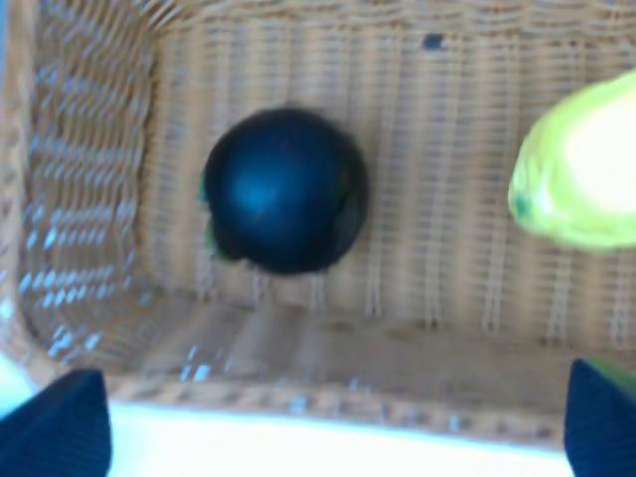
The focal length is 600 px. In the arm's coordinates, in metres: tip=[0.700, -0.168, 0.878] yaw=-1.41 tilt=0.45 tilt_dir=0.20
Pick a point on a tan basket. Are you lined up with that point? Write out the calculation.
Tan basket: at (451, 323)
Going straight down, the gripper lands at: (335, 334)
Gap right in the image ≈ 0.052 m
Gap up in the image ≈ 0.002 m
Image right, in the arm's axes = (cos(yaw), sin(yaw)) = (cos(-1.41), sin(-1.41)) = (0.160, -0.987)
Image up, in the arm's axes = (-sin(yaw), cos(yaw)) = (0.987, 0.160)
Move = gap right × image right + gap up × image up = 0.052 × (0.160, -0.987) + 0.002 × (0.987, 0.160) = (0.010, -0.051) m
Target = tip + move = (0.700, -0.168) + (0.010, -0.051) = (0.710, -0.219) m
Distance to move = √(0.010² + (-0.051)²) = 0.052 m
Lined up (within 0.02 m)? 0.052 ≥ 0.02, so no
